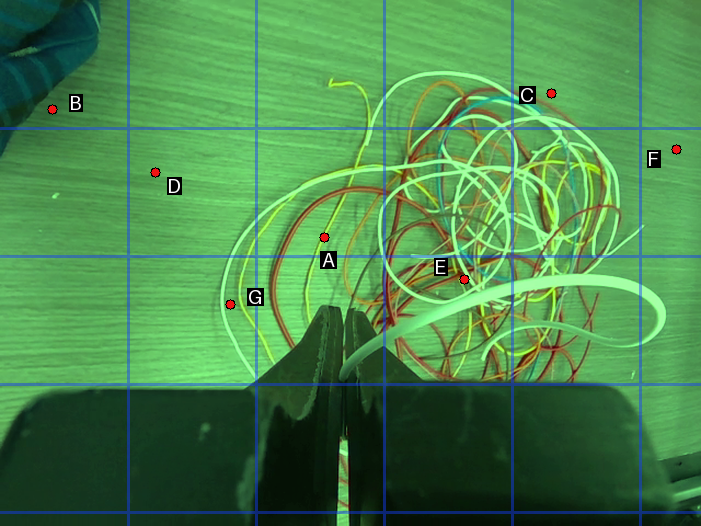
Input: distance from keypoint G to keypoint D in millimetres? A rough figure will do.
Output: 83 millimetres.
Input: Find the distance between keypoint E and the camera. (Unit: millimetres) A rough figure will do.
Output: 313 millimetres.
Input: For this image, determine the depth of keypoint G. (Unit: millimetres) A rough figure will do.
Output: 250 millimetres.
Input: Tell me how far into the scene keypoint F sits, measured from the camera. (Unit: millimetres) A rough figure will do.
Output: 407 millimetres.
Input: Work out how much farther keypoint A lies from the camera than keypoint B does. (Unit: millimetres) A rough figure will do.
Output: 63 millimetres.
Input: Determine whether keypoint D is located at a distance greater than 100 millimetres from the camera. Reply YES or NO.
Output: YES.
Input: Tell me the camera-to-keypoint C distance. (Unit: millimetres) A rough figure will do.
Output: 336 millimetres.
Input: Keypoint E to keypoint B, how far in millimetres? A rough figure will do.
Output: 266 millimetres.
